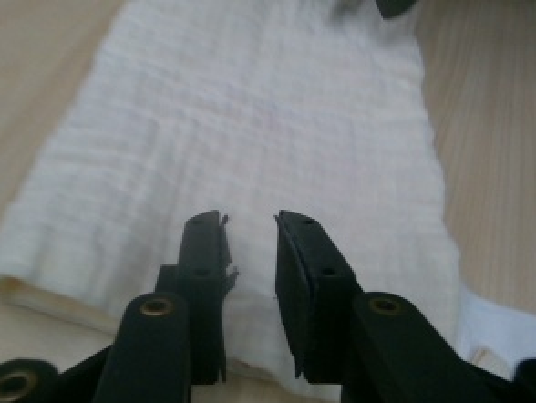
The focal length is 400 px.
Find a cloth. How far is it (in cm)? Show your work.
Pixel: (247, 113)
Edges: (68, 111), (445, 230)
Apparent span = √((445 - 68)² + (230 - 111)²) = 395 px
Physical span ≈ 15.5 cm
Distance from the camera = focal length × physical span / apparent span = 400 × 15.5 / 395 = 15.7 cm
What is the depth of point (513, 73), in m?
0.212
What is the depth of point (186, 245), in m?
0.087
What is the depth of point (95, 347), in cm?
11.8
